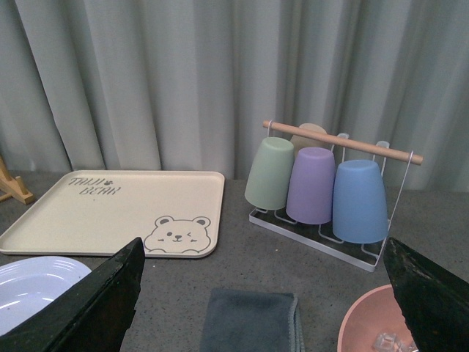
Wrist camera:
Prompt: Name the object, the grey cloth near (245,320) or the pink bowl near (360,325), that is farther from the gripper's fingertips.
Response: grey cloth

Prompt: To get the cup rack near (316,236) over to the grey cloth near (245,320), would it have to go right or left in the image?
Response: left

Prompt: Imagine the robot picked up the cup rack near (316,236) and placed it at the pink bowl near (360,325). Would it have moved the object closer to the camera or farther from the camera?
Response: closer

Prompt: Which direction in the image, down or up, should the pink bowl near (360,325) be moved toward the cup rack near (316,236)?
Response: up

